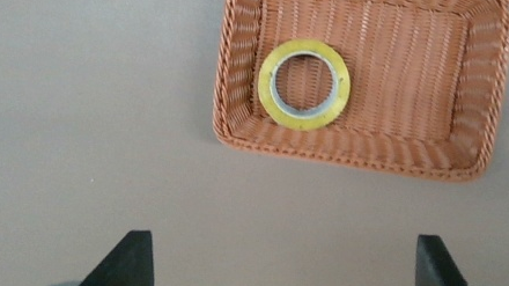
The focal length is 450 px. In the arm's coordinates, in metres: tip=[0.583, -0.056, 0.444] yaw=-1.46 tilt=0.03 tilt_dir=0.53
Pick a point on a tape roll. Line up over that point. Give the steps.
Tape roll: at (303, 119)
Where the gripper would land: (309, 118)
Offset right in the picture ~ -0.007 m
Offset up in the picture ~ -0.001 m
Picture right, in the arm's axes = (cos(yaw), sin(yaw)) = (cos(-1.46), sin(-1.46)) = (0.111, -0.994)
Picture up, in the arm's axes = (-sin(yaw), cos(yaw)) = (0.994, 0.111)
Move = offset right * picture right + offset up * picture up = -0.007 * (0.111, -0.994) + (-0.001) * (0.994, 0.111) = (-0.002, 0.007) m
New position = tip + move = (0.583, -0.056) + (-0.002, 0.007) = (0.581, -0.049) m
Distance to move = sqrt((-0.002)**2 + 0.007**2) = 0.007 m
Lined up already (within 0.02 m)? 0.007 < 0.02, so yes
